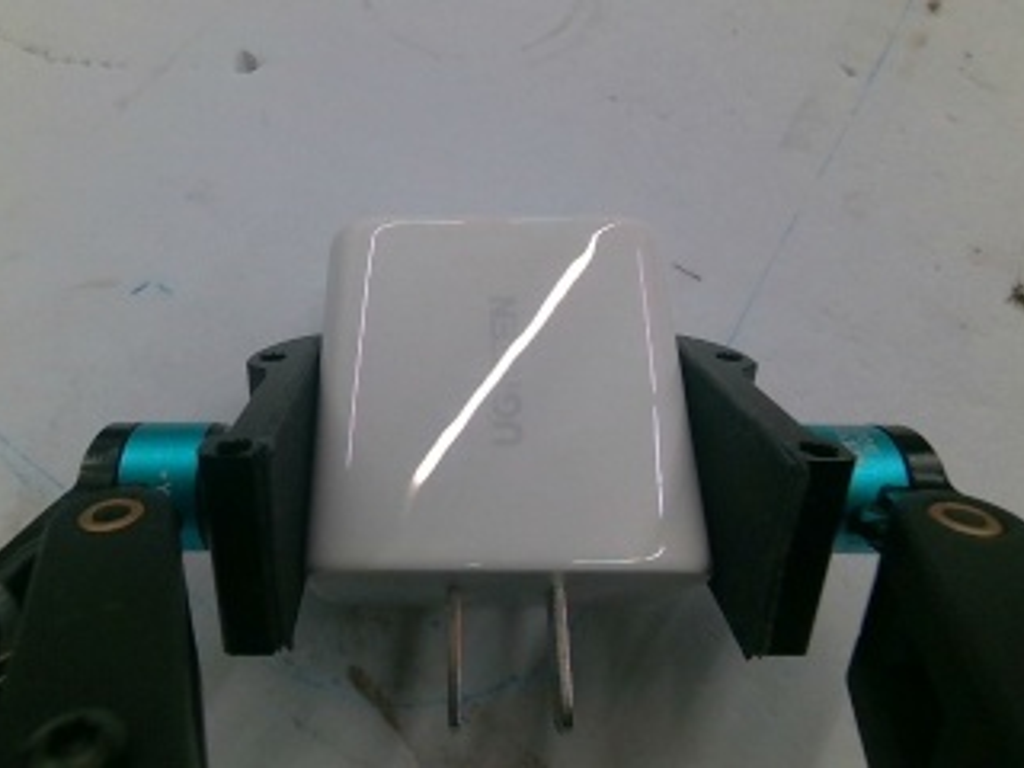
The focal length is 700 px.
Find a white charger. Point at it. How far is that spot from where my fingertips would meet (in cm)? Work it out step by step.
Where the fingertips would meet: at (491, 430), depth ≈ 11.4 cm
White charger: at (504, 465), depth ≈ 8.1 cm
Forward = object depth - fingertip depth = 8.1 - 11.4 = -3.3 cm
Right of the fingertips ≈ -0.1 cm
Down from the fingertips ≈ 0.2 cm
Distance = sqrt(forward^2 + right^2 + down^2) = sqrt((-3.3)^2 + (-0.1)^2 + 0.2^2) = 3.3 cm
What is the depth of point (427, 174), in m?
0.134
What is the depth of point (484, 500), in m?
0.080
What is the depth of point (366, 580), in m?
0.079
